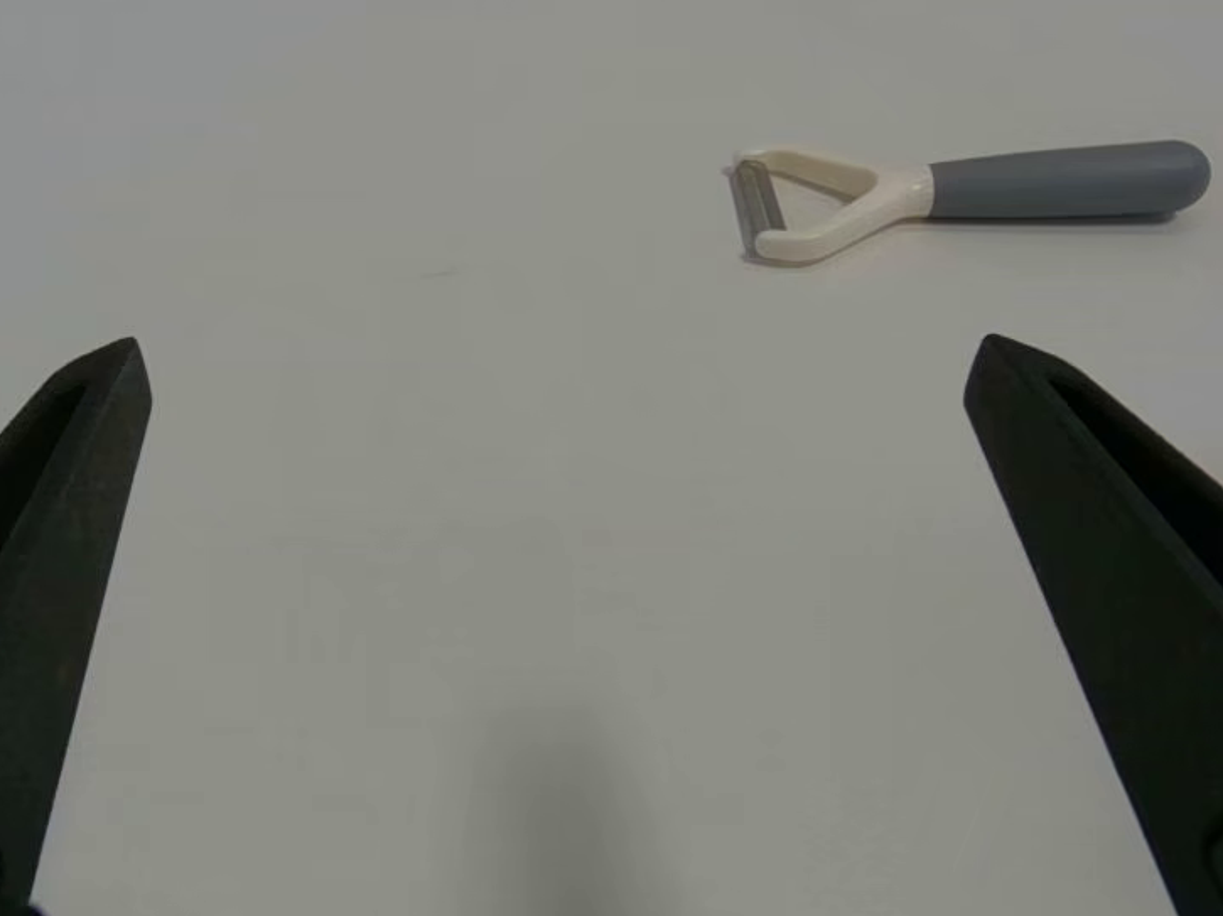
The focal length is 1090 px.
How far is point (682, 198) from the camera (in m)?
0.373
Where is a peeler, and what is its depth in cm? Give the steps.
Pixel: (1107, 181)
Edges: (740, 207), (1198, 197)
Apparent size = sqrt((1198 - 740)^2 + (207 - 197)^2) = 458 px
Actual size ≈ 14.0 cm
Distance from the camera = focal length * actual size / apparent size = 1090 * 14.0 / 458 = 33.3 cm
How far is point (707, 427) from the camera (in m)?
0.284
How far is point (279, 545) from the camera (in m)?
0.260
